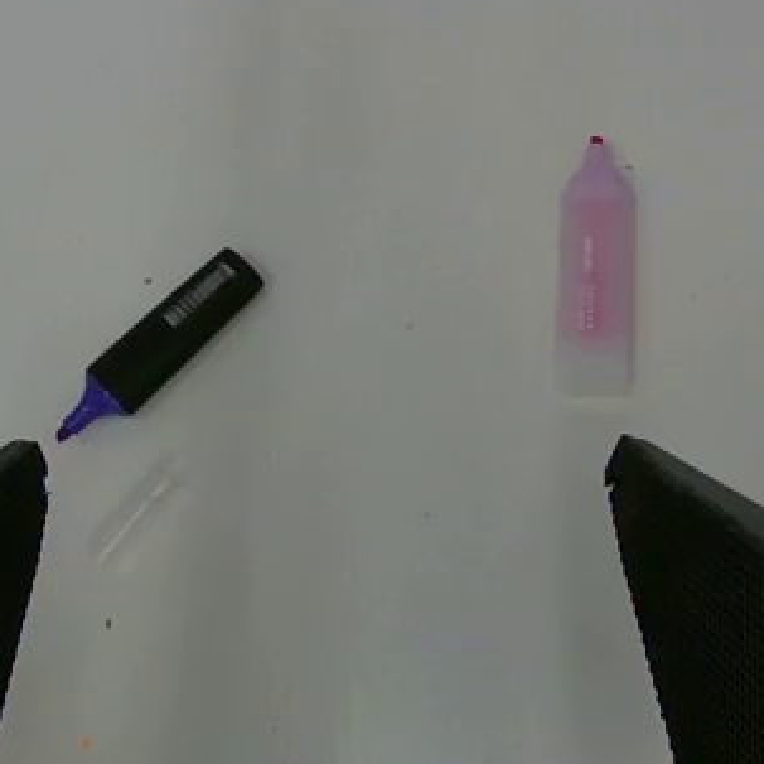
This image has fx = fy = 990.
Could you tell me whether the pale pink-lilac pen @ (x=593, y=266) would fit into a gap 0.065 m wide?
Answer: yes
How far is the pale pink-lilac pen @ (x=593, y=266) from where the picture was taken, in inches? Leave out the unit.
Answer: 14.1
